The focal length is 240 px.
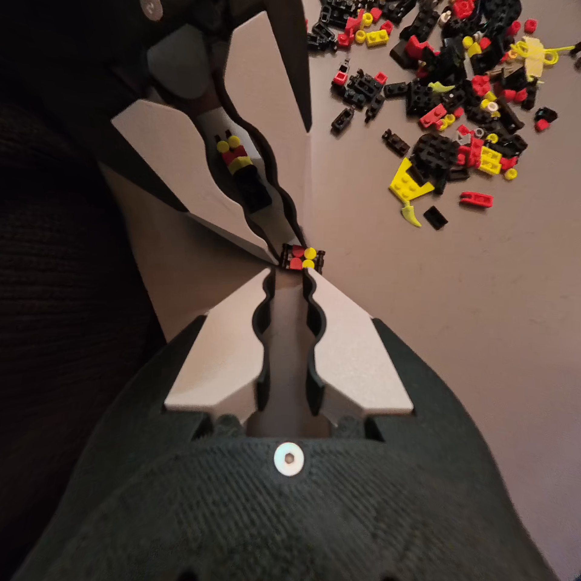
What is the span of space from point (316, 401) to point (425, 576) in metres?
0.043

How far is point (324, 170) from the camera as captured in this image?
0.573 ft

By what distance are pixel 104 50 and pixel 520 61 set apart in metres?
0.296

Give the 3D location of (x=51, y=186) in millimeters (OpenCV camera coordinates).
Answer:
(-109, -47, 111)

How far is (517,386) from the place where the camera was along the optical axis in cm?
17.5

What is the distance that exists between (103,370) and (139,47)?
0.443ft

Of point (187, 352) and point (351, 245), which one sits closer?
point (187, 352)

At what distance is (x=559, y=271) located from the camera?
186 millimetres

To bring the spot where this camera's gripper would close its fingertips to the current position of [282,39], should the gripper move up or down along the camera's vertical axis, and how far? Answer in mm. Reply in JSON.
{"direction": "up", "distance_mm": 77}

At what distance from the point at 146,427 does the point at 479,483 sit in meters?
0.074

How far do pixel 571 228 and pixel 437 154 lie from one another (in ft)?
0.406

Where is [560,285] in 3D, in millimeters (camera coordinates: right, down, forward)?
(205, -4, 185)

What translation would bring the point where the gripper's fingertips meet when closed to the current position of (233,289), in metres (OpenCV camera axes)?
(-0.037, 0.014, 0.008)

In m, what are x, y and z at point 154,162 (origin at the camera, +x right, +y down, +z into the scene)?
(-0.055, -0.052, 0.099)

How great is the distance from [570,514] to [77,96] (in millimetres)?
358

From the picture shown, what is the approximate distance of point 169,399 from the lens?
65 millimetres

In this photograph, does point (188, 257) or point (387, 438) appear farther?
point (188, 257)

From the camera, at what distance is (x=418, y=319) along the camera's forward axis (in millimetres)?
172

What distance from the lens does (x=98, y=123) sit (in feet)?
0.284

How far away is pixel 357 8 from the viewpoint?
0.179 metres

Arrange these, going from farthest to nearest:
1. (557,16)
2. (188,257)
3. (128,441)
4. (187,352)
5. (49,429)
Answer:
(557,16) > (188,257) > (49,429) > (187,352) > (128,441)

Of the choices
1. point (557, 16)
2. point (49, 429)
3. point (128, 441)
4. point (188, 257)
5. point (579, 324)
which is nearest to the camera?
point (128, 441)

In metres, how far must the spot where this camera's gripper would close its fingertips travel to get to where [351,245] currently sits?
0.050

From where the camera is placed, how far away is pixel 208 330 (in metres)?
0.087

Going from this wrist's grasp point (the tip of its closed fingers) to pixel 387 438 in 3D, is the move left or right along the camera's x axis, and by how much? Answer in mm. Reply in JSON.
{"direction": "right", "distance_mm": 23}

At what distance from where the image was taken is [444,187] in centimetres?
17.9

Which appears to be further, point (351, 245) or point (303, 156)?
point (351, 245)
